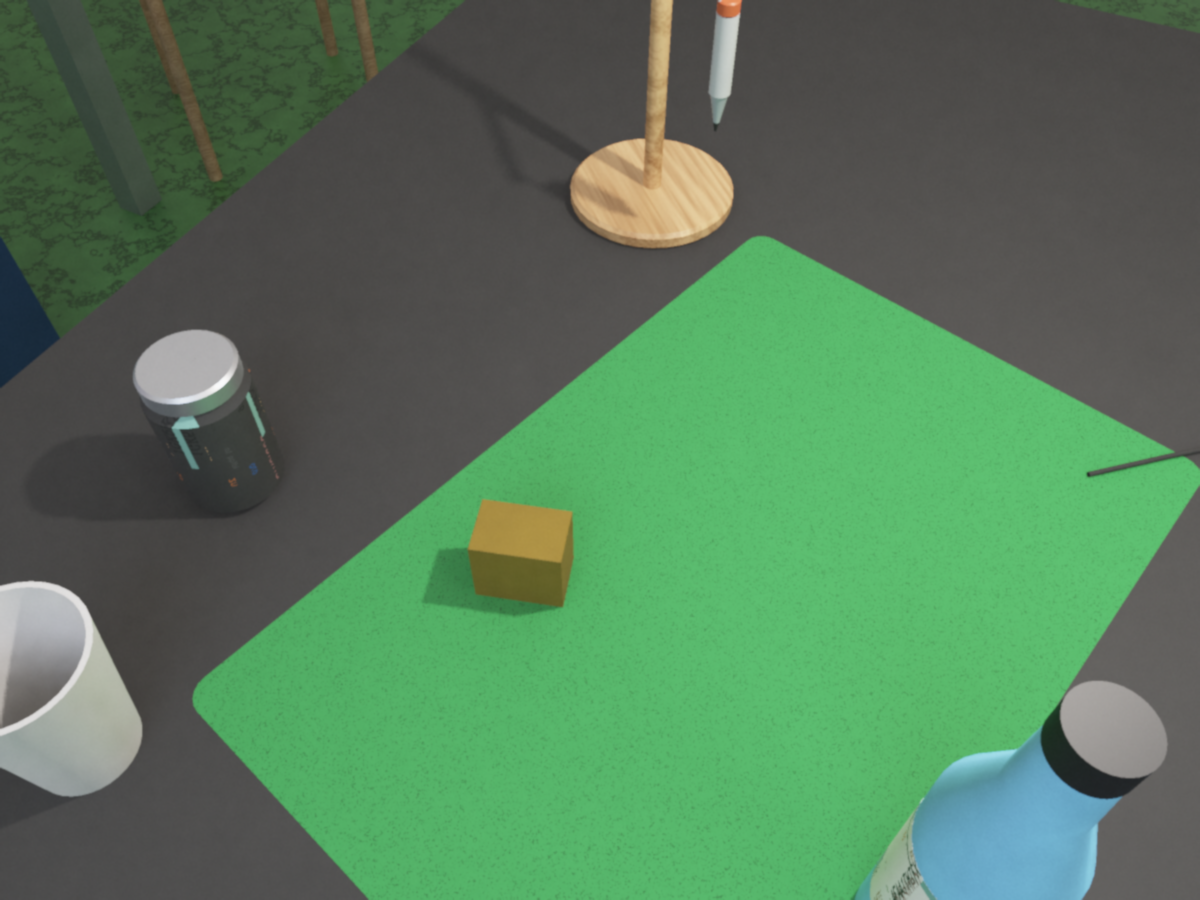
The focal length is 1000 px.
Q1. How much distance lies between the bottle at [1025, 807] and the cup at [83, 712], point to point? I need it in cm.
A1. 39.9 centimetres

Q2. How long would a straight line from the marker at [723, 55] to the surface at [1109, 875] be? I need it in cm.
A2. 50.7 centimetres

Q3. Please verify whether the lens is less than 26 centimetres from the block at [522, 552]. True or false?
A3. False

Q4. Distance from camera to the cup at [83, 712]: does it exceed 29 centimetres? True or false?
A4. True

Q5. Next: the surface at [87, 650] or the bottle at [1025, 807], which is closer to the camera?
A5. The bottle at [1025, 807]

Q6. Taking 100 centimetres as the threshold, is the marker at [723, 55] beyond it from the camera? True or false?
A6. False

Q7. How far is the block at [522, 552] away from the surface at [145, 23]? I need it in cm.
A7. 259.7 centimetres

